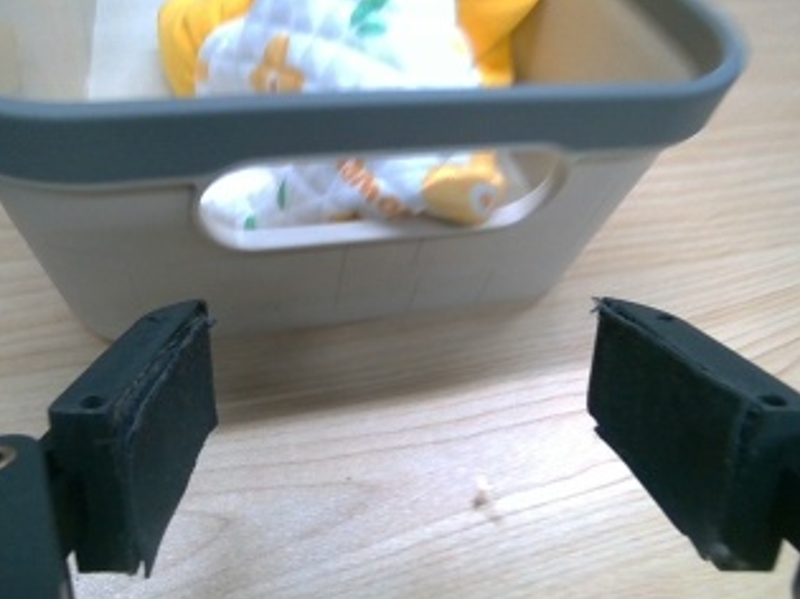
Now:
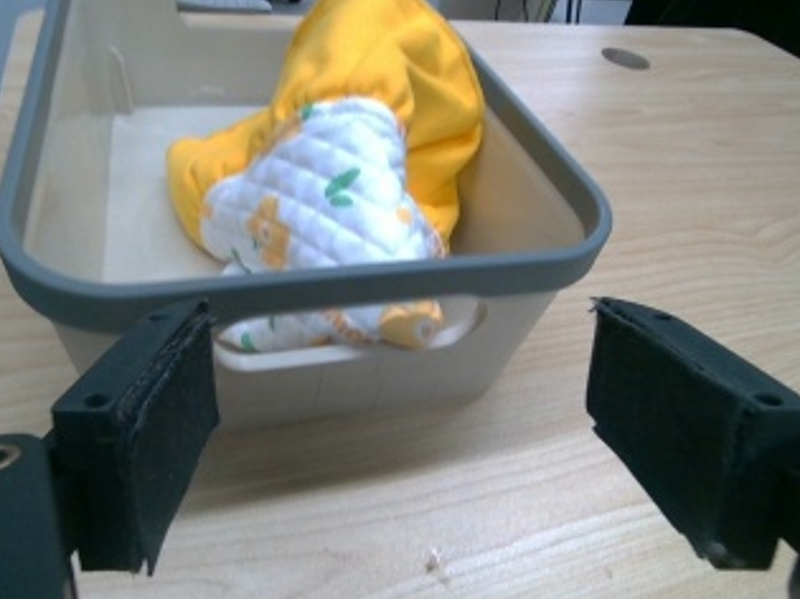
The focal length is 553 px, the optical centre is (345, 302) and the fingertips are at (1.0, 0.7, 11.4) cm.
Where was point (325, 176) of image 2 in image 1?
[349, 0]
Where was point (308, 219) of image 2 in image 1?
[328, 57]
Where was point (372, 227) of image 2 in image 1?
[412, 58]
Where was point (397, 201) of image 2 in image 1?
[446, 29]
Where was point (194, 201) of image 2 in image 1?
[186, 60]
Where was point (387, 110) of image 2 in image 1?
out of view
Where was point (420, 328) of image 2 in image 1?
[476, 195]
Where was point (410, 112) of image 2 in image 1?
out of view
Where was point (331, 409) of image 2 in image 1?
[355, 312]
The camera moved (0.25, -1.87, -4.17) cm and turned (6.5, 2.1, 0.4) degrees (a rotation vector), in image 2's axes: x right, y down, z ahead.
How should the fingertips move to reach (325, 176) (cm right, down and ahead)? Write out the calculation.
Match in image 1: (349, 0)
Lens distortion: small
Corrected for the turn = (349, 0) rotated by (-6.5, -2.1, -0.4) degrees = (327, 77)
Shift in y = 77 − 176 = -99 px
Pixels from centre = 77 − 302 = -225 px
Depth = (focal length × move down − pixels from centre × move ahead) / shift = (553 × (-1.87) − (-225) × (-4.17)) / (-99) = (-1034.11 − 938.25) / (-99) = -1972.36 / (-99) = 19.9 cm
Right of the camera = (x − centre x) × depth / focal length = (325 − 345) × 19.9 / 553 = -0.7 cm
Down from the camera = (y − centre y) × depth / focal length = (176 − 302) × 19.9 / 553 = -4.5 cm
From the fingertips = (right, down, depth) − fingertips = (-0.7, -4.5, 19.9) − (1.0, 0.7, 11.4) = (-1.7, -5.2, 8.5) cm
Between the fingers? no
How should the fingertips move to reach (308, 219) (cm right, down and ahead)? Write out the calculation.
Match in image 1: (328, 57)
Lens distortion: small
Corrected for the turn = (328, 57) rotated by (-6.5, -2.1, -0.4) degrees = (307, 129)
Shift in y = 129 − 219 = -90 px
Pixels from centre = 129 − 302 = -173 px
Depth = (focal length × move down − pixels from centre × move ahead) / shift = (553 × (-1.87) − (-173) × (-4.17)) / (-90) = (-1034.11 − 721.41) / (-90) = -1755.52 / (-90) = 19.5 cm
Right of the camera = (x − centre x) × depth / focal length = (308 − 345) × 19.5 / 553 = -1.3 cm
Down from the camera = (y − centre y) × depth / focal length = (219 − 302) × 19.5 / 553 = -2.9 cm
From the fingertips = (right, down, depth) − fingertips = (-1.3, -2.9, 19.5) − (1.0, 0.7, 11.4) = (-2.3, -3.6, 8.1) cm
Between the fingers? no
